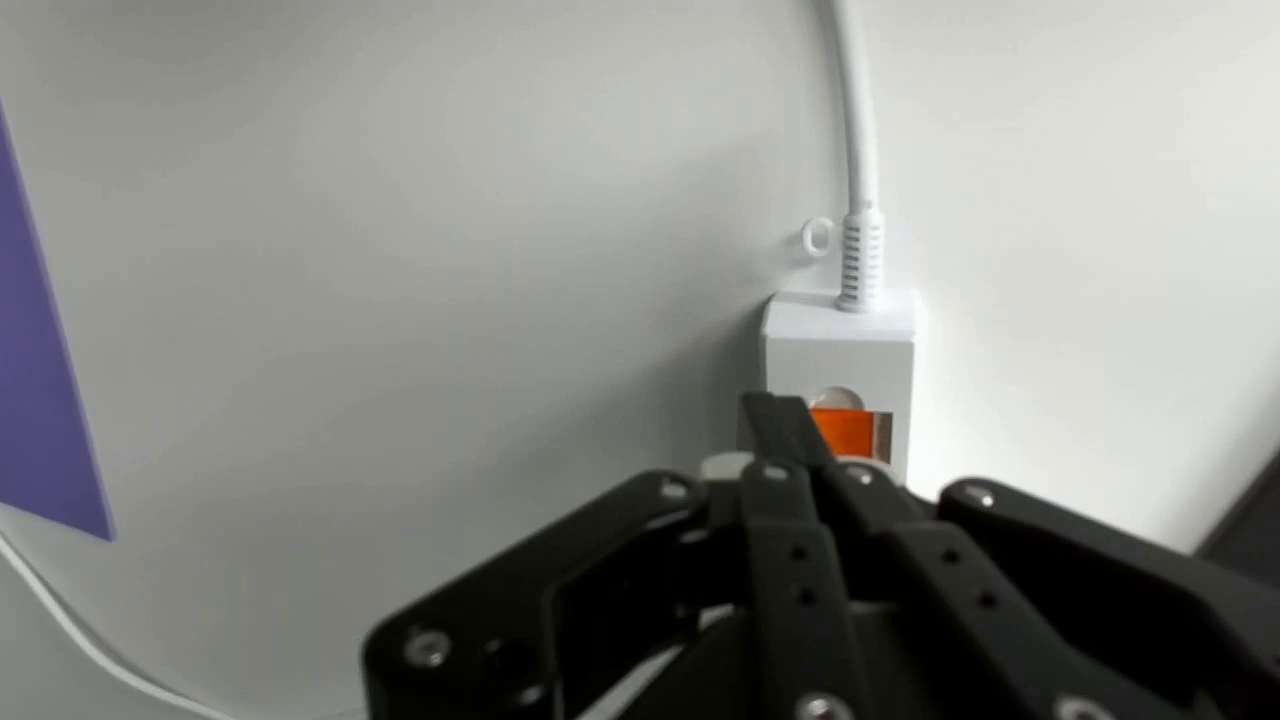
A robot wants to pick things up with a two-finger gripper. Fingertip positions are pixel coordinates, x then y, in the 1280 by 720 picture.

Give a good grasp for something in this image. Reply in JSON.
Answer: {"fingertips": [[727, 324], [958, 334]]}

